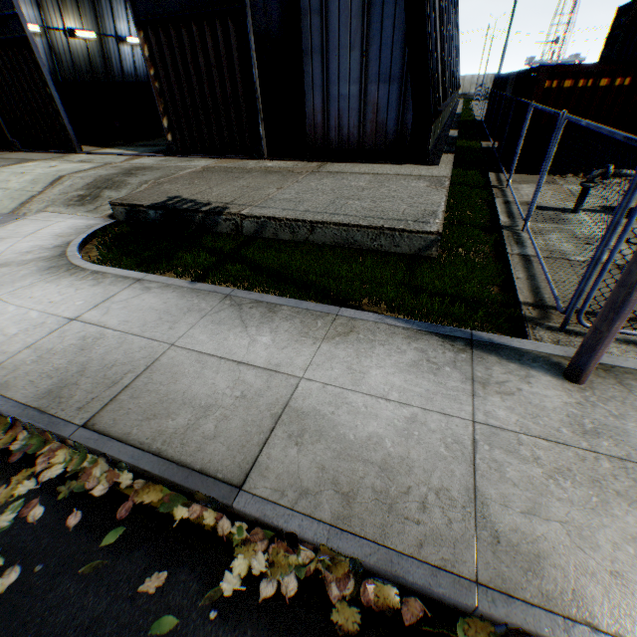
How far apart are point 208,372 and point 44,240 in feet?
22.7

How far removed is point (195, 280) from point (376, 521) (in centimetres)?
500

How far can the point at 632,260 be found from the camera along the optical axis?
2727mm

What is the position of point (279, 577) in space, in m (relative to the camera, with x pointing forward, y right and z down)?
(2.33, -0.29, 1.90)

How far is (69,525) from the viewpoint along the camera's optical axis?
2.67m

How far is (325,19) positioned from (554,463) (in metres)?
12.5

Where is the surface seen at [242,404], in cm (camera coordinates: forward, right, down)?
(341, -81, 92)

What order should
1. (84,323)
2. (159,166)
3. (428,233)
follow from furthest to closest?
(159,166) → (428,233) → (84,323)

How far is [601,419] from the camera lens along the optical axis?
311 centimetres

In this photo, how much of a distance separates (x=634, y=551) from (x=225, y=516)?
3024 millimetres

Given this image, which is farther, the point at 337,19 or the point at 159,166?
the point at 159,166

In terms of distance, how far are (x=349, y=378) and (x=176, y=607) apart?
7.80 feet

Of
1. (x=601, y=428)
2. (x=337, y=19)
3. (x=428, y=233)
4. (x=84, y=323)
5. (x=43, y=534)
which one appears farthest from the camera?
(x=337, y=19)

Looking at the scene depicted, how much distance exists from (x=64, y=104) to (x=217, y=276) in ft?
73.7

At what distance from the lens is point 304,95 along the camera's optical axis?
10.8 m

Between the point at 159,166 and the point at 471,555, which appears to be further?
the point at 159,166

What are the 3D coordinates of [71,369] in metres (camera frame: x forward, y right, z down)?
(3.94, -3.06, 0.63)

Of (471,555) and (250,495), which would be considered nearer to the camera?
(471,555)

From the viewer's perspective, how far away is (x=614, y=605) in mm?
2014

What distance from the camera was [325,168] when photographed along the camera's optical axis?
10.7 meters

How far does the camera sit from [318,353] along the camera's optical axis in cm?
402

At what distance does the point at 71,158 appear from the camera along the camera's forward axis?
14.4 metres

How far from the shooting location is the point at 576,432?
3004 mm
